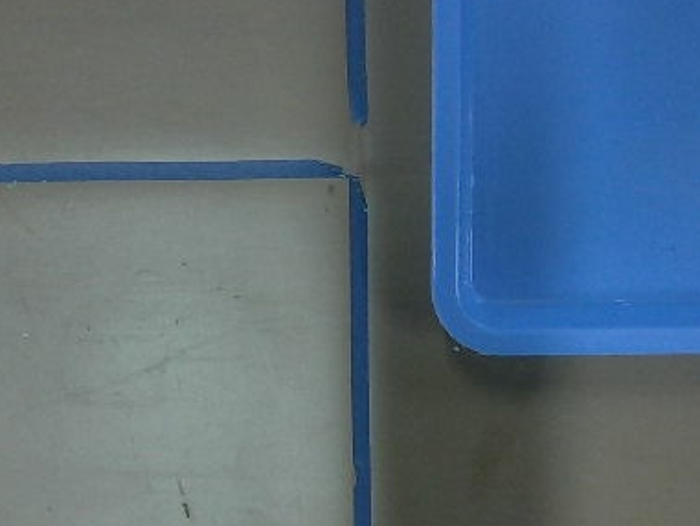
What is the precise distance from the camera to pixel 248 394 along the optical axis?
1.590ft

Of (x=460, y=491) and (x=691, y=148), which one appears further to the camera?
(x=460, y=491)

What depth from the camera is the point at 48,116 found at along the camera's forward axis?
464 millimetres

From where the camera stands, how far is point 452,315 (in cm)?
44.3

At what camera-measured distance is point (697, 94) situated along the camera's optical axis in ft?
1.501

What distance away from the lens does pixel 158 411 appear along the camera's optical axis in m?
0.486

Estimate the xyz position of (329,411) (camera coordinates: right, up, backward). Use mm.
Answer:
(-12, -85, -485)

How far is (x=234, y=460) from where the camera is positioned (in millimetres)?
490

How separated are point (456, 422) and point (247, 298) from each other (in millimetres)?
139

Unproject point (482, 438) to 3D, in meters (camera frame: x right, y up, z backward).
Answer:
(0.077, -0.102, -0.487)

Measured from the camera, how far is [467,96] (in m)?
0.456

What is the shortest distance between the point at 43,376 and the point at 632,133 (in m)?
0.354

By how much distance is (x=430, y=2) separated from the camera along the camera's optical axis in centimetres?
45.3

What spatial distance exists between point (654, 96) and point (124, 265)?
304mm

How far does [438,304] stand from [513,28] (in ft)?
0.497

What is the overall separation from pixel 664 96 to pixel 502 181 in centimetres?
9.8

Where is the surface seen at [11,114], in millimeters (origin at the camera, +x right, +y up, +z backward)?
(-181, 79, -464)

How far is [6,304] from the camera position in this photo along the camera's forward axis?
1.568 ft

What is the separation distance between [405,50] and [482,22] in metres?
0.043
